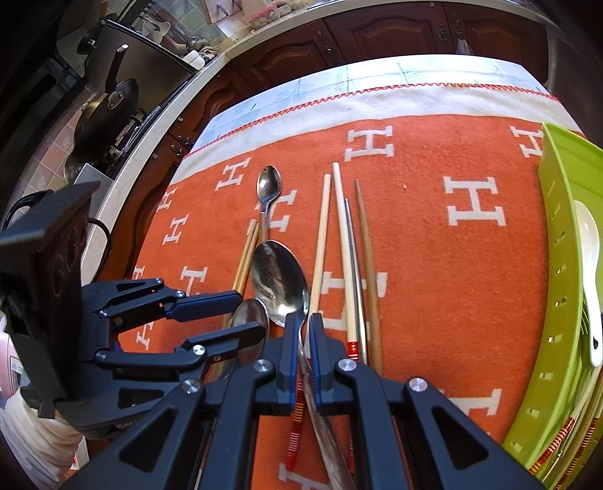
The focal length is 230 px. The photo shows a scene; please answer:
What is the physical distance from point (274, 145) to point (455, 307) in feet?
0.822

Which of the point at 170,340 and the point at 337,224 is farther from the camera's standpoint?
the point at 170,340

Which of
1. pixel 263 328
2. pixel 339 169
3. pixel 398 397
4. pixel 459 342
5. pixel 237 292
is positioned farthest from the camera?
pixel 339 169

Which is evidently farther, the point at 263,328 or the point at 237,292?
the point at 237,292

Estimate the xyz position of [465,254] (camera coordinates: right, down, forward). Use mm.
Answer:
(104, -3, 120)

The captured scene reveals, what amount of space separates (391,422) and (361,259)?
114 millimetres

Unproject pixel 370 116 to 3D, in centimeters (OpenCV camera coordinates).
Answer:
(7.2, -15.1, 20.2)

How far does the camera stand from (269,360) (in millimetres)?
81

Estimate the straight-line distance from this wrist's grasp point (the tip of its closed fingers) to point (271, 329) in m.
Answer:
0.042

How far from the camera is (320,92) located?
27.1cm

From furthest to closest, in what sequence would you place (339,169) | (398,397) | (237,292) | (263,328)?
(339,169) → (237,292) → (263,328) → (398,397)

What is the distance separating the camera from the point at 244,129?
1.034ft

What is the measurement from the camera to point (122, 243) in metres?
0.363

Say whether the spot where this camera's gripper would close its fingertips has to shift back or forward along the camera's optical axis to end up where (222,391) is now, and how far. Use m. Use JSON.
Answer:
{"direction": "back", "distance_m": 0.061}

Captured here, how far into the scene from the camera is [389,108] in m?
0.195

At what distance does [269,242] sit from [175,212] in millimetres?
234

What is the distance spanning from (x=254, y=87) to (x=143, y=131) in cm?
44.2

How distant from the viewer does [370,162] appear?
0.590 feet

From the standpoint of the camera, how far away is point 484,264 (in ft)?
0.368

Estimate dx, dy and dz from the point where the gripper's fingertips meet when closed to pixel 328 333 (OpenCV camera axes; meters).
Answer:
(0.016, 0.012, 0.016)

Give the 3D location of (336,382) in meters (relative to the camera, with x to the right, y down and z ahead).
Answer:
(0.012, 0.044, 0.075)

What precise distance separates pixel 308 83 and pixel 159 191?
387 mm

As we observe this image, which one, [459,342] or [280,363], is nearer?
[280,363]

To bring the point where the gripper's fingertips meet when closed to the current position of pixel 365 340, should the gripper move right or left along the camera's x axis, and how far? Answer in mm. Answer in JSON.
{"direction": "right", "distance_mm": 37}

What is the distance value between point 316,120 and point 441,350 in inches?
10.35

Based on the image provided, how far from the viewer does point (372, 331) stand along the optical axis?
0.129 metres

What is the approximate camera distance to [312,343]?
95 mm
